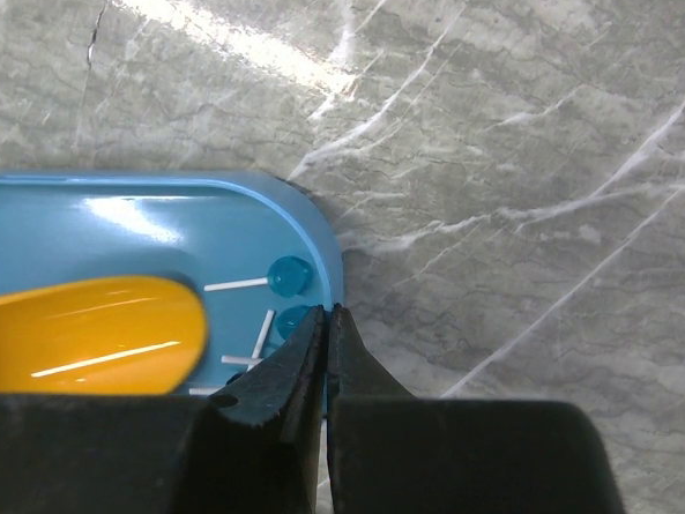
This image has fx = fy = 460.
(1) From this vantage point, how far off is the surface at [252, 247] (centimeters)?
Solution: 17.9 centimeters
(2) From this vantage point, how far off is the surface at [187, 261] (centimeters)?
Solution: 18.4 centimeters
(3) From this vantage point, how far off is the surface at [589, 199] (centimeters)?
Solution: 16.1 centimeters
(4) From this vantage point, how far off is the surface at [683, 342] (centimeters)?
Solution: 16.9 centimeters
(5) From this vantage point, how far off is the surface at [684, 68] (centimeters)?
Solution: 14.7 centimeters
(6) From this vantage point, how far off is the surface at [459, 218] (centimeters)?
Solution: 16.9 centimeters
